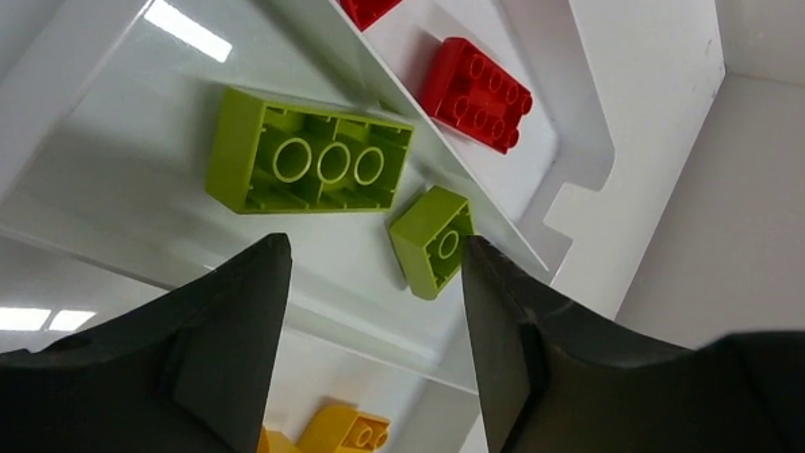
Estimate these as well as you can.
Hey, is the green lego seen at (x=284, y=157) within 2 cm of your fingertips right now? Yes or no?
no
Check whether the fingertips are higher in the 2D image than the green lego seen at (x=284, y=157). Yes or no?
no
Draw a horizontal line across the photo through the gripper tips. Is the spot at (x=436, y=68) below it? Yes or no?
no
